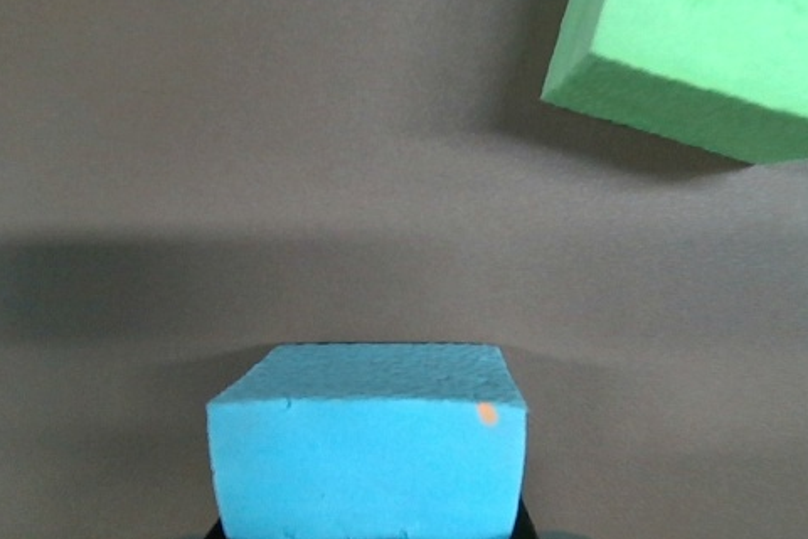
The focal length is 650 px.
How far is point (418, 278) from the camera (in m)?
0.177
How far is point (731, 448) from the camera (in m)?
0.178
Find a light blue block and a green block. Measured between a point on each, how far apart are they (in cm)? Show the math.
Light blue block: at (371, 460), depth: about 11.6 cm
Green block: at (763, 10), depth: about 11.0 cm
Offset across the image: about 10.3 cm
Depth offset = 11.6 - 11.0 = 0.6 cm
Total distance = sqrt(offset across the image^2 + depth offset^2) = sqrt(10.3^2 + 0.6^2) = 10.3 cm
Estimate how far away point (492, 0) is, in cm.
16.7
